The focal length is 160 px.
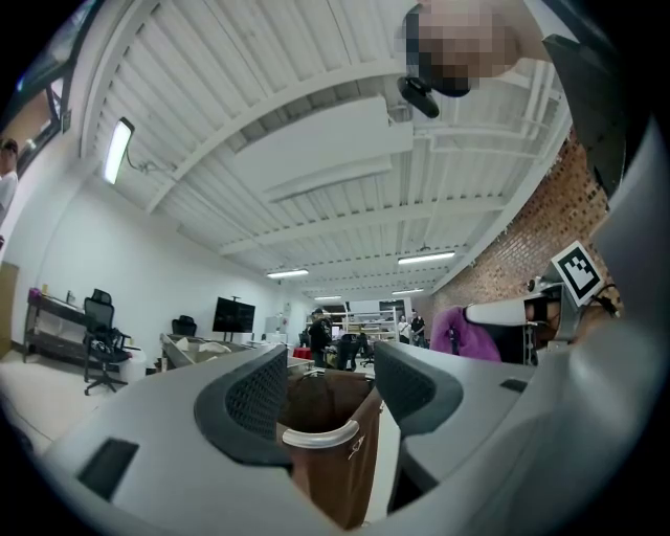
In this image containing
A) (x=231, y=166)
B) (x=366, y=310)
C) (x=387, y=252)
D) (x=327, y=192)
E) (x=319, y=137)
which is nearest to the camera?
(x=319, y=137)

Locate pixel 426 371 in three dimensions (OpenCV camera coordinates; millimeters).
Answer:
(36, 41, 51)

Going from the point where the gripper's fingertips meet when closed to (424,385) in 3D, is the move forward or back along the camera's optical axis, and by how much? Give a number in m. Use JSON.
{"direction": "back", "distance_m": 0.061}

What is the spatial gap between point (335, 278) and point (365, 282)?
103.3cm

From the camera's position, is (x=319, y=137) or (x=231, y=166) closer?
(x=319, y=137)

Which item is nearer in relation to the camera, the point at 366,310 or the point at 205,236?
the point at 205,236

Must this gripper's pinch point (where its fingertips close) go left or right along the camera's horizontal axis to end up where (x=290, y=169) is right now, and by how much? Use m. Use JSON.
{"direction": "left", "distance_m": 0.457}

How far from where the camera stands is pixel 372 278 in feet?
15.81

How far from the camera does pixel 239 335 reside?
3.72 meters

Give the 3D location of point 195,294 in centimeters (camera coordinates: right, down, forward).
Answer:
(-310.0, 60.8, 278.8)

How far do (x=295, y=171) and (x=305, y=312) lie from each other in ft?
14.86

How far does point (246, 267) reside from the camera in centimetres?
427.6

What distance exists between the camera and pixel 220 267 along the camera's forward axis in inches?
136.81

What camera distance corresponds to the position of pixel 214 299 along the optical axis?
3.22 meters

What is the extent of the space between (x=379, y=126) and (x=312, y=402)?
5.772ft

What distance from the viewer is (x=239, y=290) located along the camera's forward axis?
3.94 m

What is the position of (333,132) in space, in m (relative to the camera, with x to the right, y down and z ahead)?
(-0.019, -1.107, 1.063)

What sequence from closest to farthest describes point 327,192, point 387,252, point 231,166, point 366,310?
point 231,166 < point 327,192 < point 387,252 < point 366,310

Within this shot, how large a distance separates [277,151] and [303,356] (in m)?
3.93

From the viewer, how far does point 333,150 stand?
1219 millimetres

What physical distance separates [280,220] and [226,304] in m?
2.35

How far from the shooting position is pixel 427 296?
15.682 ft

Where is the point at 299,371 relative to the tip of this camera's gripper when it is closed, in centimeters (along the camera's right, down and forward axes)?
(-15.6, 37.7, 46.6)

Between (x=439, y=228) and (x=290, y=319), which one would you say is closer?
(x=439, y=228)

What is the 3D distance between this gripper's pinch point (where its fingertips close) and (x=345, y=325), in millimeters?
4228

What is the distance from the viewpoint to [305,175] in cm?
150.8

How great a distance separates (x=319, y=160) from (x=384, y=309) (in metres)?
4.09
